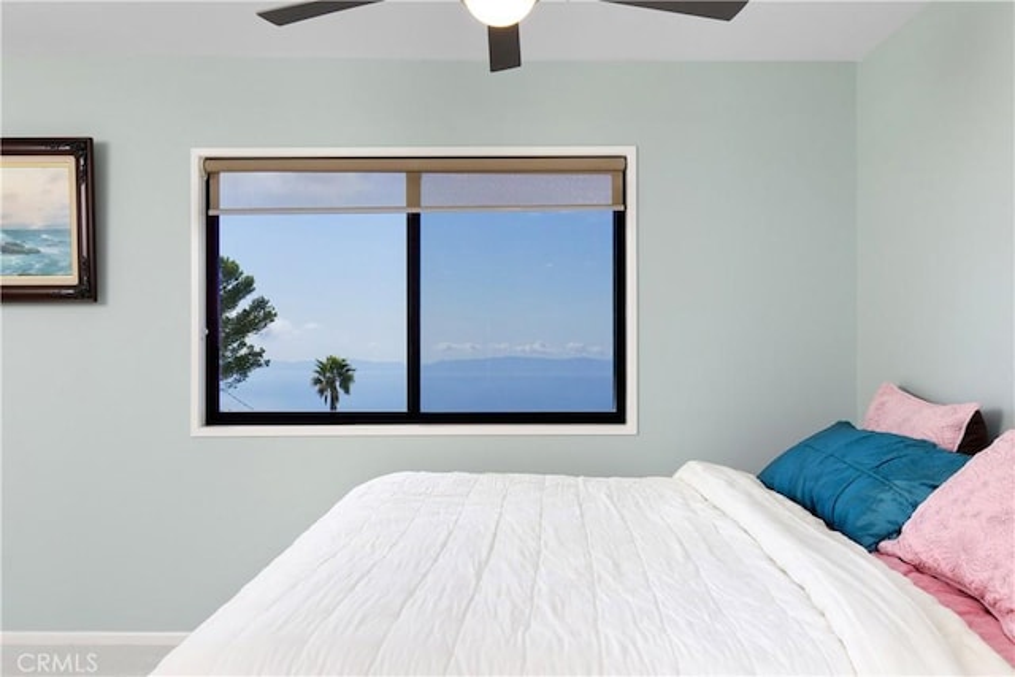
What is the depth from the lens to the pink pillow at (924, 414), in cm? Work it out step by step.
Edges: (869, 404), (987, 432)
Actual size parallel to the image plane ≈ 36.4 cm
Apparent size = √((987 - 869)² + (432 - 404)²) = 121 px
Focal length ≈ 700 px
Depth = focal length × actual size / apparent size = 700 × 36.4 / 121 = 210.6 cm
